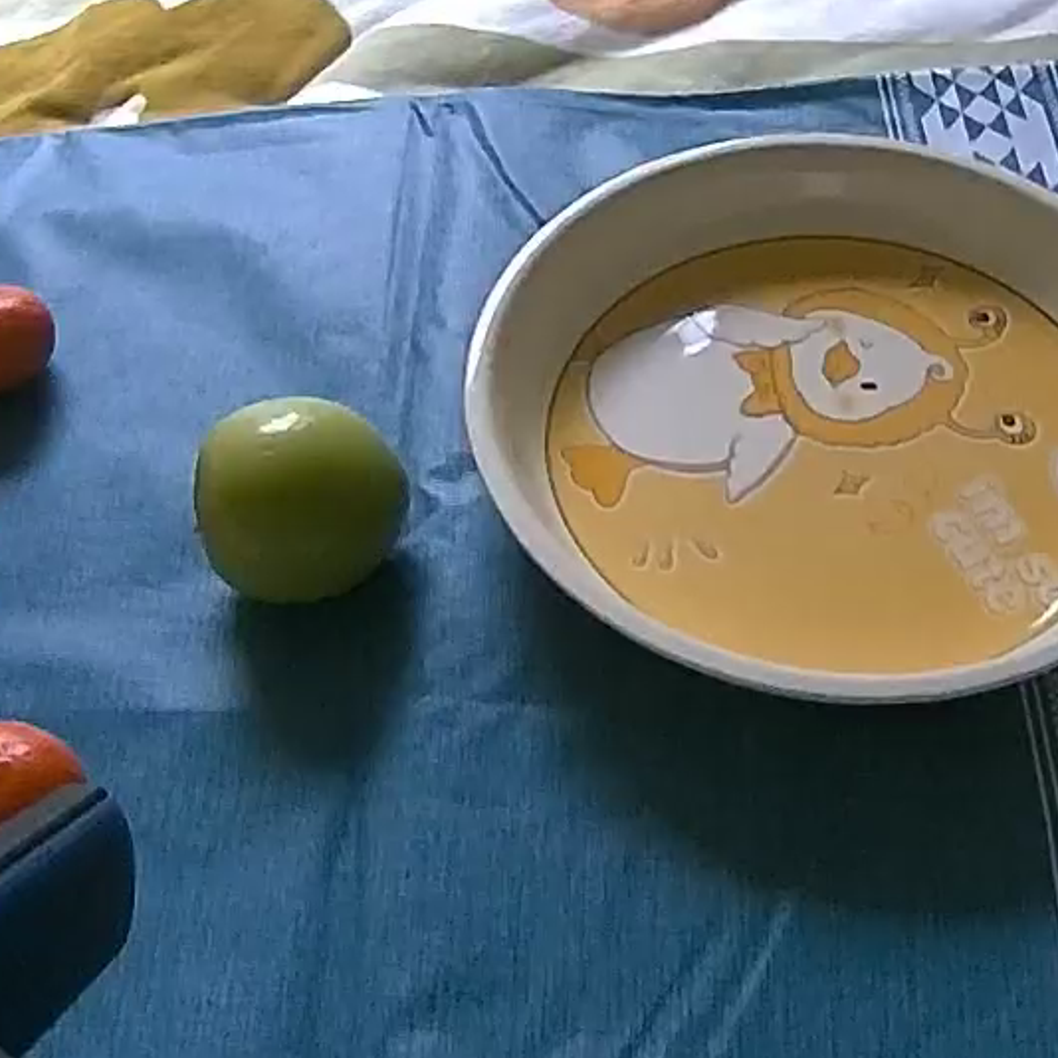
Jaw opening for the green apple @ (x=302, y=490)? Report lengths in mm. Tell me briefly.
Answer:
Around 52 millimeters across.
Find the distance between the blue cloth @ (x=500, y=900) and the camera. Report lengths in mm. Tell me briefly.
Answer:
Its depth is about 324 millimeters.
